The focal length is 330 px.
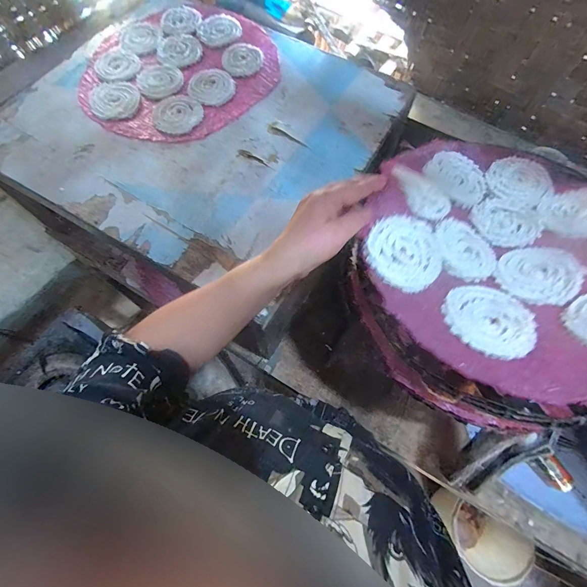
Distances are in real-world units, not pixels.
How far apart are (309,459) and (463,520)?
1241 mm

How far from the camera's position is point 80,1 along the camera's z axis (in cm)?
76.0

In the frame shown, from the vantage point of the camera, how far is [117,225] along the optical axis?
1.553 feet

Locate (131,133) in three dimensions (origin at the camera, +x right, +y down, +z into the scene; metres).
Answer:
(-0.269, -0.264, 0.542)

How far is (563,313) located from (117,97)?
700 millimetres

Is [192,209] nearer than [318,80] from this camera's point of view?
Yes

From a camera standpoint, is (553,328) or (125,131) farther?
(125,131)

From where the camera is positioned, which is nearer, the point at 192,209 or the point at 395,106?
the point at 192,209

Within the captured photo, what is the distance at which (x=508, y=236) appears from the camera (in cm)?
37.8

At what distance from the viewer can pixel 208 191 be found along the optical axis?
50.1 centimetres

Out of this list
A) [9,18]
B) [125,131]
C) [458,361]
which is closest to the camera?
[458,361]

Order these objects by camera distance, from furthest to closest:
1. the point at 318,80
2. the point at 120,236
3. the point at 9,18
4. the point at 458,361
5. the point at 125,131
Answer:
the point at 9,18 > the point at 318,80 > the point at 125,131 > the point at 120,236 > the point at 458,361

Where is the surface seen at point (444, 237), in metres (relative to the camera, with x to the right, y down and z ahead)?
(0.161, -0.059, 0.348)

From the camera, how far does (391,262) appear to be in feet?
1.04

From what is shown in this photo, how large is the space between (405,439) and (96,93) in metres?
0.82

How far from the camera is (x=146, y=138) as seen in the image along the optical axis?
21.37 inches

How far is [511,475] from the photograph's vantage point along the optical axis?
56.4cm

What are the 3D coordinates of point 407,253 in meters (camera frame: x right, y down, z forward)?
(0.113, -0.039, 0.325)

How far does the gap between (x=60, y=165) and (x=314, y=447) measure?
0.56 metres

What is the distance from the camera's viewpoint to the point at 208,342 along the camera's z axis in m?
0.33

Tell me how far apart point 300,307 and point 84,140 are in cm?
46.7

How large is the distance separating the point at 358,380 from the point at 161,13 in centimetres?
82.3

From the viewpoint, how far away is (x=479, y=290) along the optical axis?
0.33 meters
